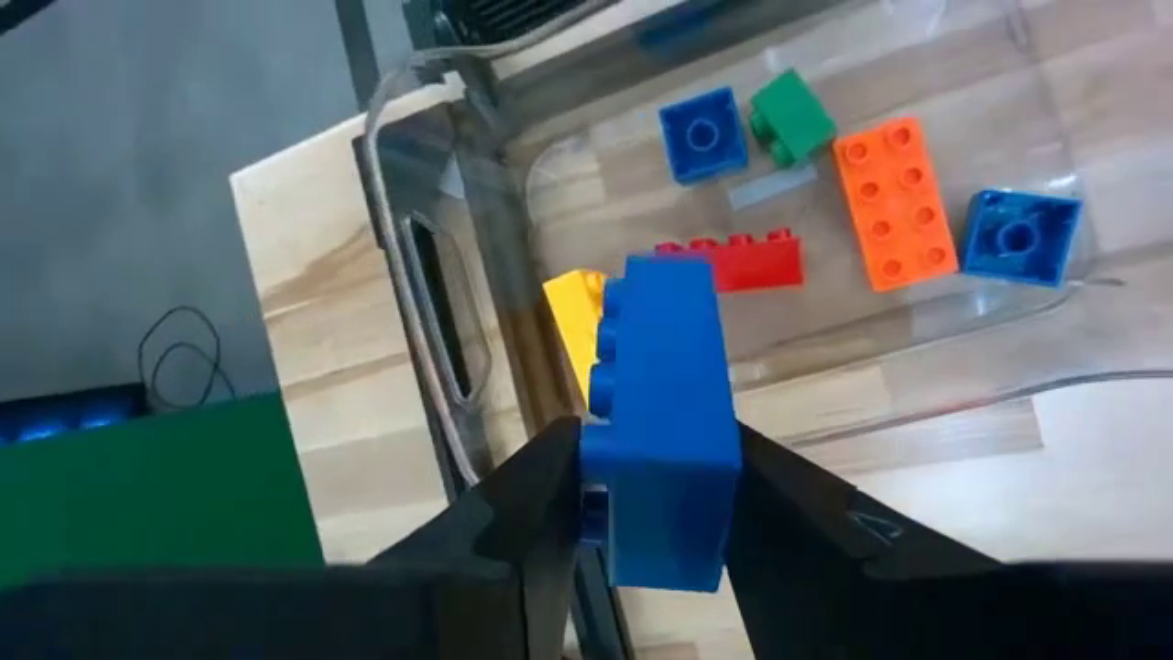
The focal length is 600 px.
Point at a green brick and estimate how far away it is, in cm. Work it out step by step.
Pixel: (792, 127)
Edge pixels: (763, 88), (813, 153)
Span in pixels = √((813 − 763)² + (153 − 88)²) = 82 px
Actual span ≈ 3.3 cm
Depth = focal length × actual span / span in pixels = 600 × 3.3 / 82 = 24.1 cm
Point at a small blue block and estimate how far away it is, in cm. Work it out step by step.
Pixel: (702, 120)
Edge pixels: (692, 99), (715, 174)
Span in pixels = √((715 − 692)² + (174 − 99)²) = 78 px
Actual span ≈ 3.3 cm
Depth = focal length × actual span / span in pixels = 600 × 3.3 / 78 = 25.4 cm
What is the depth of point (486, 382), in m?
0.319
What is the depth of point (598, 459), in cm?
8.4
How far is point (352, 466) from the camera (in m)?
0.358
